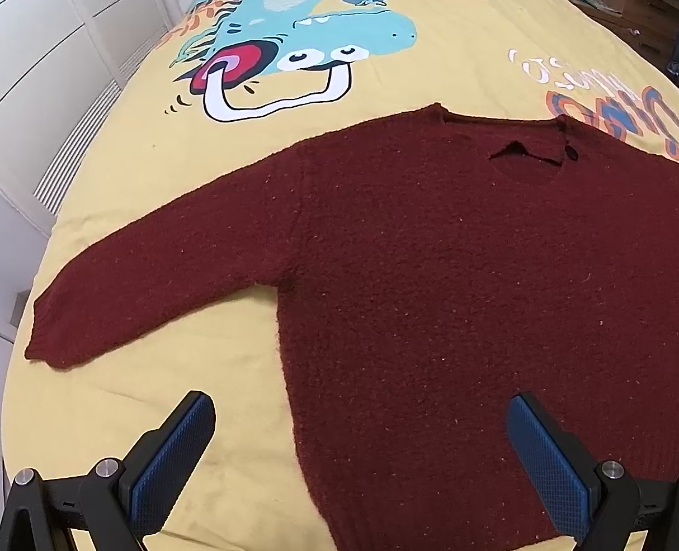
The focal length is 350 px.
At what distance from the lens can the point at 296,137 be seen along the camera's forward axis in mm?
438

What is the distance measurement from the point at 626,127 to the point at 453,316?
452mm

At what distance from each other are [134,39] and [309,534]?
1758 millimetres

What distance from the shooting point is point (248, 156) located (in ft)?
1.44

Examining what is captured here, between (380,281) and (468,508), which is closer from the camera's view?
(468,508)

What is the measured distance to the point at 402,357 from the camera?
25.4 cm

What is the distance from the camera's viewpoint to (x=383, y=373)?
0.25 m

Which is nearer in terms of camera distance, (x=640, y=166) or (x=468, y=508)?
(x=468, y=508)

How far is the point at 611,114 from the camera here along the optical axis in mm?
384

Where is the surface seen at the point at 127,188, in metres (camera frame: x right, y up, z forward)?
(-0.348, 0.146, 0.475)

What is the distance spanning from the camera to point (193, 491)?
0.800 feet

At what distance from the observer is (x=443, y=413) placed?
23.1 cm

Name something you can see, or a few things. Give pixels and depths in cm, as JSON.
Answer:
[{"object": "dark red knitted sweater", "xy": [468, 280], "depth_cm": 27.3}]

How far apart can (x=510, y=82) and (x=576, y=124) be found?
0.511 ft

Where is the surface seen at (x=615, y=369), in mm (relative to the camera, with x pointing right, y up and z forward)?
(234, -78, 216)

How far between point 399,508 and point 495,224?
25.5 centimetres

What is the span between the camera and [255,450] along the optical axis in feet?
0.83

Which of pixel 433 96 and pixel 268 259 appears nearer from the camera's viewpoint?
pixel 268 259
